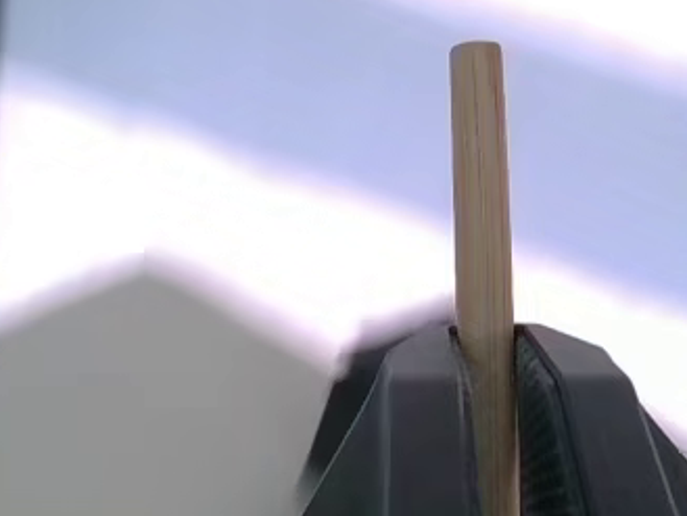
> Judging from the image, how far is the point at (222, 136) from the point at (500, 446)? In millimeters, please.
736 millimeters.
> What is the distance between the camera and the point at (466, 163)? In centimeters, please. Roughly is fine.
10 centimeters.
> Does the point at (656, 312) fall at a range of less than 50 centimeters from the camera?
No.
